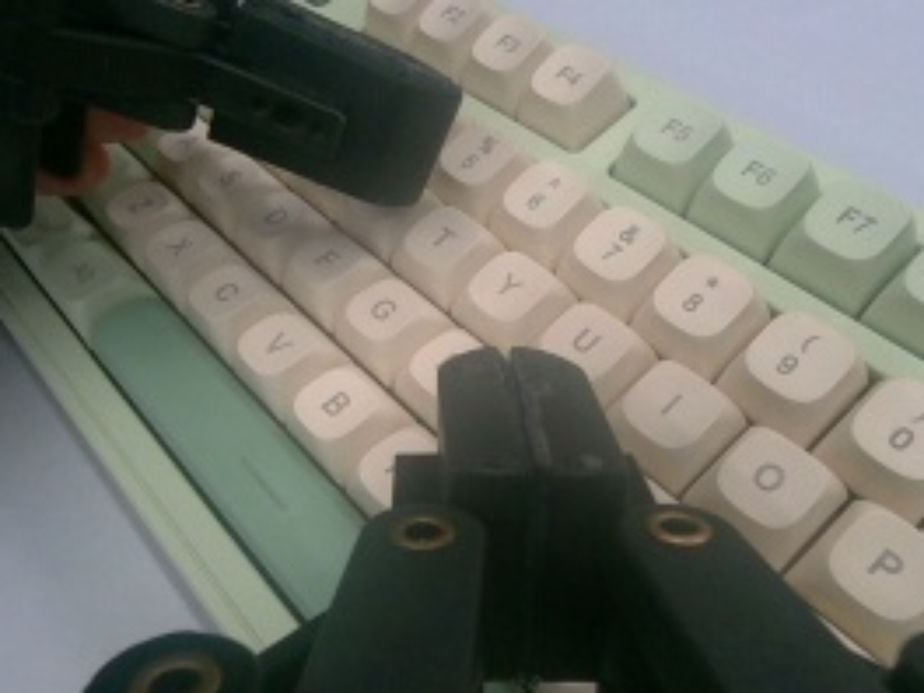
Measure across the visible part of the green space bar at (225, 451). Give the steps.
Physical size ≈ 1.8 cm
Edge pixels: (193, 478), (272, 414)
Size in the image = √((272 - 193)² + (478 - 414)²) = 102 px
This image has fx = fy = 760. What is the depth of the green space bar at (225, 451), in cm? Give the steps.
Depth = focal length · physical size / size in the image = 760 · 1.8 / 102 = 13.4 cm
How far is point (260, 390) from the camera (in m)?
0.141
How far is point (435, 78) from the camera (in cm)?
13.1
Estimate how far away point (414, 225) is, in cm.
15.2
